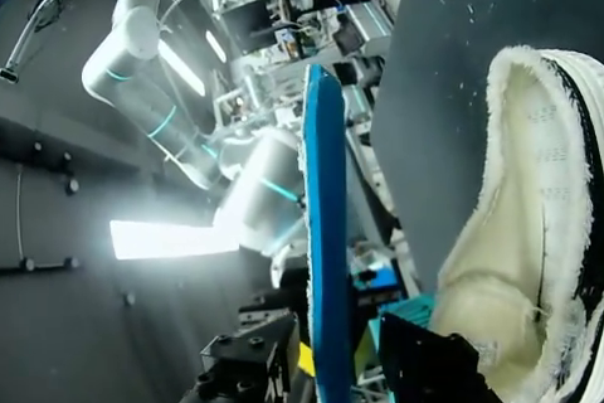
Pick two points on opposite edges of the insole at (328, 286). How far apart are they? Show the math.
Real span ≈ 1.2 cm
Endpoints: (309, 287), (349, 285)
Span in pixels = √((349 − 309)² + (287 − 285)²) = 40 px
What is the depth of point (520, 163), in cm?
13.0
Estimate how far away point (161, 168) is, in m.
2.834
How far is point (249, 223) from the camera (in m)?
0.337
